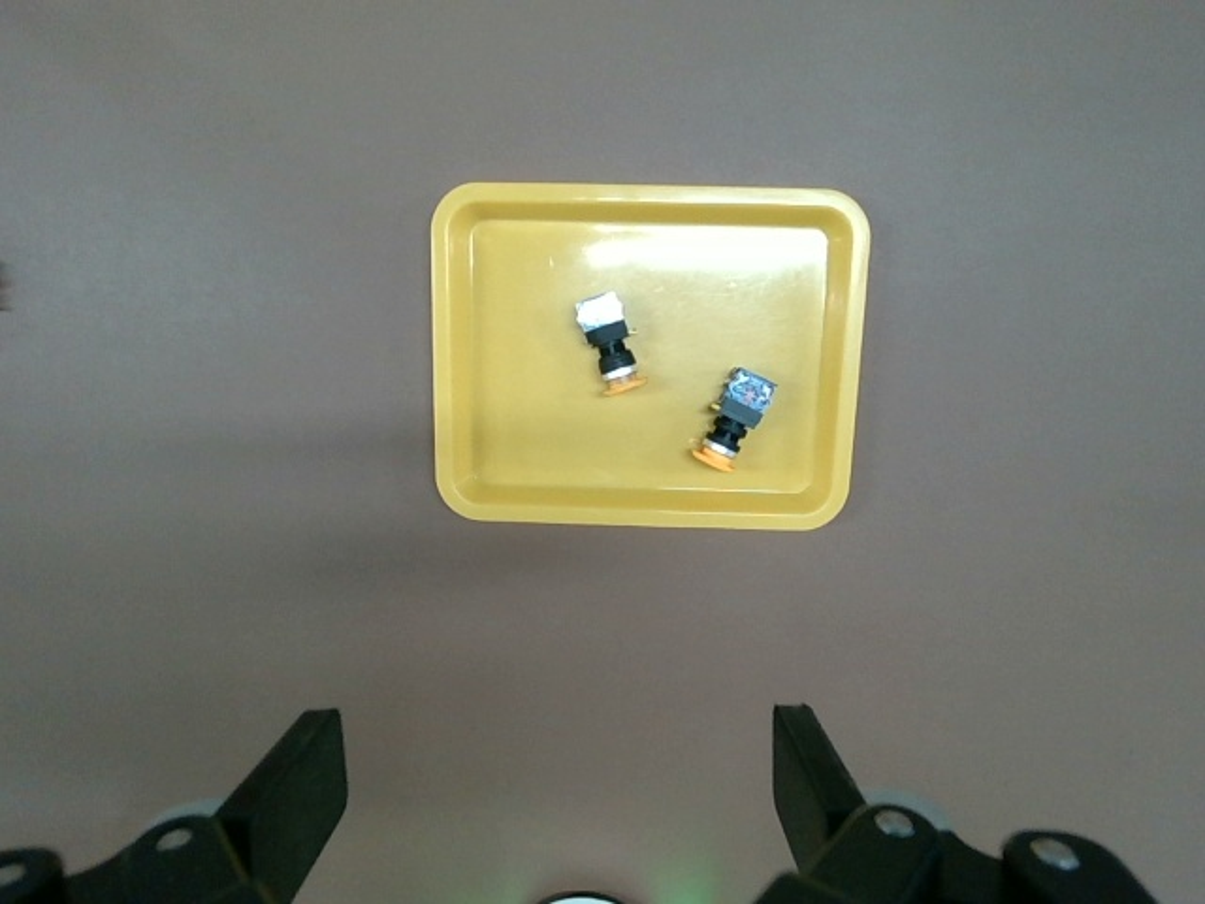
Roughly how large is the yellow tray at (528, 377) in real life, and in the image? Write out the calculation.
Physical size ≈ 33.0 cm
Edges: (434, 350), (859, 361)
Size in the image = √((859 − 434)² + (361 − 350)²) = 425 px
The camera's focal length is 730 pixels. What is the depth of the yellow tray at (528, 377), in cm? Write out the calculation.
Distance = focal length × physical size / size in the image = 730 × 33.0 / 425 = 56.7 cm
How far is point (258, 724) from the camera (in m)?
0.67
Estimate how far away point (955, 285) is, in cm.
56.8
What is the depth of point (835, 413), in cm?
57.1
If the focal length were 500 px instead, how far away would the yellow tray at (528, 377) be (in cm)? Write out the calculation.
Distance = focal length × physical size / size in the image = 500 × 33.0 / 425 = 38.8 cm
